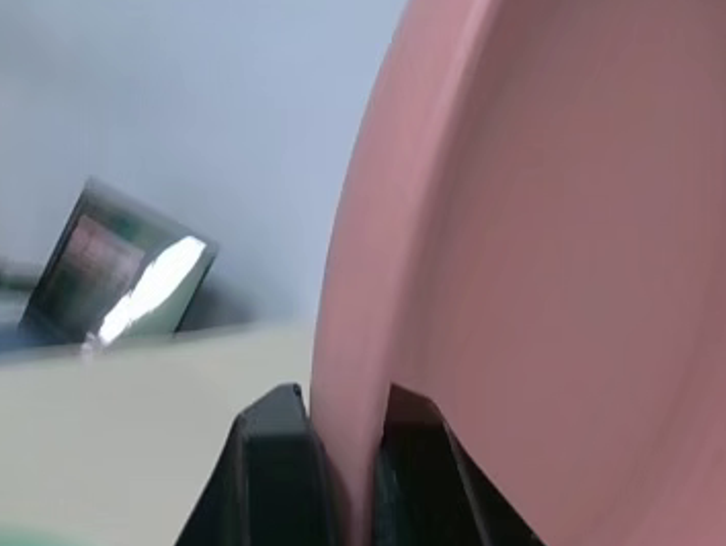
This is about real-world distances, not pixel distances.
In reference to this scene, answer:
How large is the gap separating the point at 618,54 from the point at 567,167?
20mm

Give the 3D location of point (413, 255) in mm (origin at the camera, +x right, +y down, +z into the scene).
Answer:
(4, -1, 73)

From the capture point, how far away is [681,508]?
194mm

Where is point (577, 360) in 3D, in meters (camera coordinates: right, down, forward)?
(0.040, 0.017, 0.160)

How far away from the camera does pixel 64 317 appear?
944 millimetres

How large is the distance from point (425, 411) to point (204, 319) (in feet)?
2.895

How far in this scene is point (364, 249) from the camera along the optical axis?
0.248ft

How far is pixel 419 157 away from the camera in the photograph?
2.84 inches

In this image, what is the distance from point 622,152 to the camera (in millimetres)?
149

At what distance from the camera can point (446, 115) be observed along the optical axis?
7.2cm

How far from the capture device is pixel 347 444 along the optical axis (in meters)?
0.074

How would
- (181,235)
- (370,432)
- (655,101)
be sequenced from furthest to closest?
(181,235)
(655,101)
(370,432)

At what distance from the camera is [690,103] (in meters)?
0.162

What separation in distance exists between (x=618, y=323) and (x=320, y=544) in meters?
0.118

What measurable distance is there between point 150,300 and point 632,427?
0.755 metres

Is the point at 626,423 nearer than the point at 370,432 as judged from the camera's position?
No

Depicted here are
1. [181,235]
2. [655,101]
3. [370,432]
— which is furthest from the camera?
[181,235]

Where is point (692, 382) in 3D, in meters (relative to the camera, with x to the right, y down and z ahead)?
(0.075, 0.026, 0.197)

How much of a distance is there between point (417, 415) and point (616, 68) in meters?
0.084

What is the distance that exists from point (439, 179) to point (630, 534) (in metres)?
0.145

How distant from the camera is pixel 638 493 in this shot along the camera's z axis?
0.629ft

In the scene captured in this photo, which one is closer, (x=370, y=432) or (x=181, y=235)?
(x=370, y=432)
